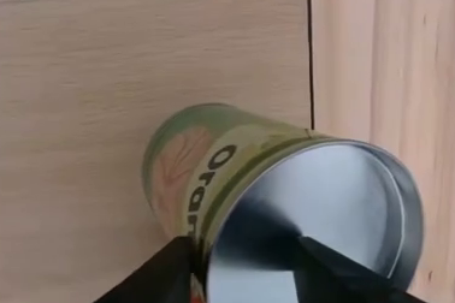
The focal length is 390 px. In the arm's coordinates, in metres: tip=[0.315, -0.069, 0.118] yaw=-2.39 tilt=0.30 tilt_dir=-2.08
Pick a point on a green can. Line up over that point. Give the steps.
Green can: pixel (256, 182)
Going straight down, the gripper lands at: (247, 250)
Error right in the image ≈ -0.001 m
Error up in the image ≈ 0.022 m
Image right, in the arm's axes = (cos(yaw), sin(yaw)) = (cos(-2.39), sin(-2.39)) = (-0.731, -0.683)
Image up, in the arm's axes = (-sin(yaw), cos(yaw)) = (0.683, -0.731)
Move = error right · image right + error up · image up = -0.001 · (-0.731, -0.683) + 0.022 · (0.683, -0.731) = (0.016, -0.015) m
New position = tip + move = (0.315, -0.069) + (0.016, -0.015) = (0.331, -0.084) m
Distance to move = √(0.016² + (-0.015)²) = 0.022 m
Already lined up (within 0.02 m)? 0.022 ≥ 0.02, so no
